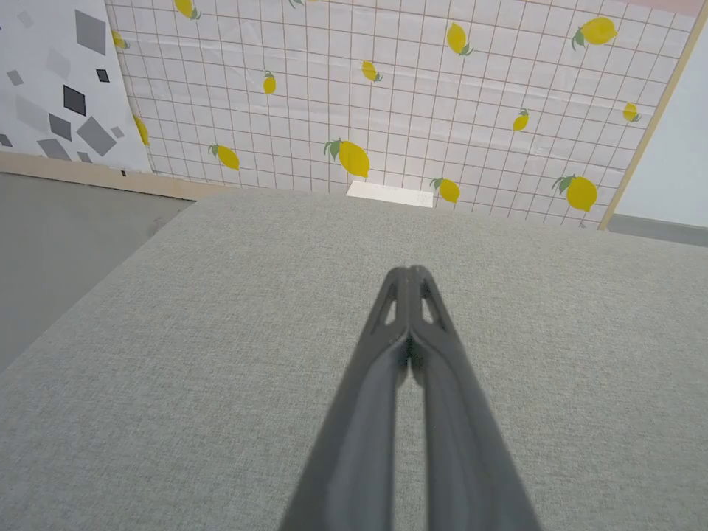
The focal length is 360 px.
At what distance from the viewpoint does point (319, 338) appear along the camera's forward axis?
0.890 feet

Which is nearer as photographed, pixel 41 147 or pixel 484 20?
pixel 484 20

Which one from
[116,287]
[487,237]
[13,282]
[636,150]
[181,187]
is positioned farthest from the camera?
[181,187]

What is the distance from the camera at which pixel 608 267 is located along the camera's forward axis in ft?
1.138

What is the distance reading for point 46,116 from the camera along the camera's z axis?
1036mm

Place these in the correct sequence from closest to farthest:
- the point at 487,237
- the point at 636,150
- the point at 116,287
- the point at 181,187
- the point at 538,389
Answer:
1. the point at 538,389
2. the point at 116,287
3. the point at 487,237
4. the point at 636,150
5. the point at 181,187

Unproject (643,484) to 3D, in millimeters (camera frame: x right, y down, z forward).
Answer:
(164, 125, 187)

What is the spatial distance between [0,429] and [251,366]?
14.5 centimetres

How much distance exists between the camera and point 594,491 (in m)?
0.186

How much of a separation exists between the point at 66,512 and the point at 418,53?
859mm

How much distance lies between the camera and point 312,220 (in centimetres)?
40.7

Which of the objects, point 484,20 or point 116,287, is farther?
point 484,20

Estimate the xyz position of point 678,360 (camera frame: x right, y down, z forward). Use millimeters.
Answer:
(249, 74, 250)

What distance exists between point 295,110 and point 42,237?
0.751 m

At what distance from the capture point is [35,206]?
110.8 centimetres

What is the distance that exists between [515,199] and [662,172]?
49.4 centimetres

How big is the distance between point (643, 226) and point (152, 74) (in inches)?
57.87

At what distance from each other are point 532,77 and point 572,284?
62.2 cm

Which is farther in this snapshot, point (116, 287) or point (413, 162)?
point (413, 162)

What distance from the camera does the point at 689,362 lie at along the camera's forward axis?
0.248 meters

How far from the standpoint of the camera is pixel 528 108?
0.772 m

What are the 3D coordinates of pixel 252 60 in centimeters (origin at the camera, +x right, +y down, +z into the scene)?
(-23.2, -47.1, 83.2)

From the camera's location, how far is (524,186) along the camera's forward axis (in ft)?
2.892
